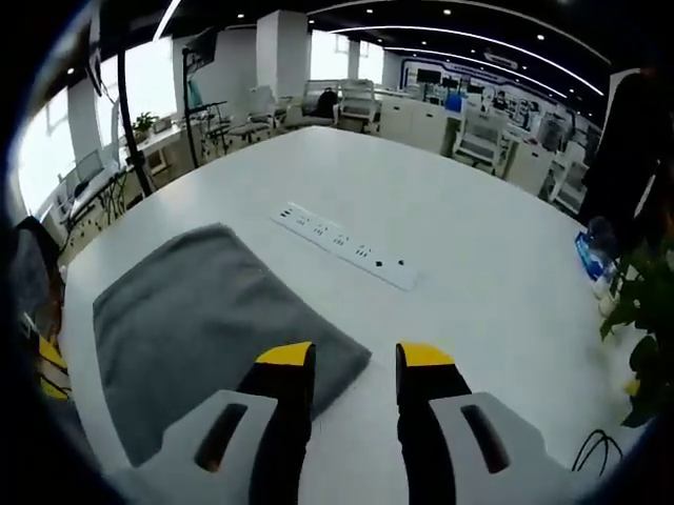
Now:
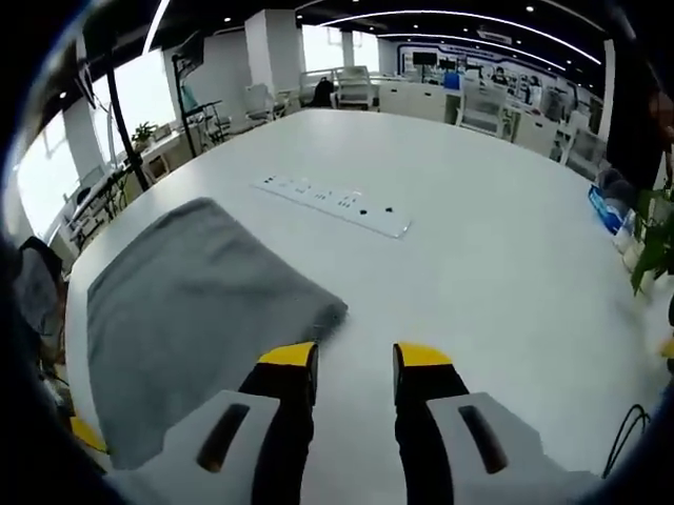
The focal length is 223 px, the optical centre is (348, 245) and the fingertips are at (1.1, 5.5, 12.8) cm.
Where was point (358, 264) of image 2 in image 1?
[376, 316]
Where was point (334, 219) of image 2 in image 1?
[353, 267]
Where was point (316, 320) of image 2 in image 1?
[343, 372]
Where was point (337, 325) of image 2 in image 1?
[359, 373]
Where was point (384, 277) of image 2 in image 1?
[398, 328]
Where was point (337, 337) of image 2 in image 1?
[357, 383]
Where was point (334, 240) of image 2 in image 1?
[354, 291]
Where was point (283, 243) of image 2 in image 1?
[308, 290]
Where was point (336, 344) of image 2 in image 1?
[355, 389]
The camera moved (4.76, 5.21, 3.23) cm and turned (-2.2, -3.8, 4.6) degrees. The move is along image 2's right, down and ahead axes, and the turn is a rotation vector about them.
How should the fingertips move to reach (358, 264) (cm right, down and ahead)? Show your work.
Same point in image 1: (376, 316)
Lens distortion: too large to triangulate
Depth by eye ≈ 22.6 cm
Right of the camera = (x − centre x) × depth ÷ focal length = (358 − 348) × 22.6 ÷ 223 = 1.0 cm
Down from the camera = (y − centre y) × depth ÷ focal length = (264 − 245) × 22.6 ÷ 223 = 1.9 cm
Offset = (right, down, depth) − fingertips = (1.0, 1.9, 22.6) − (1.1, 5.5, 12.8) = (-0.1, -3.6, 9.8) cm
Between the fingers? no
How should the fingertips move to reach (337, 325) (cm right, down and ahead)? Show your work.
Same point in image 1: (359, 373)
Lens distortion: too large to triangulate
Depth by eye ≈ 18.0 cm
Right of the camera ≈ -0.9 cm
Down from the camera ≈ 6.8 cm
Offset = (right, down, depth) − fingertips = (-0.9, 6.8, 18.0) − (1.1, 5.5, 12.8) = (-2.0, 1.3, 5.2) cm
Between the fingers? no
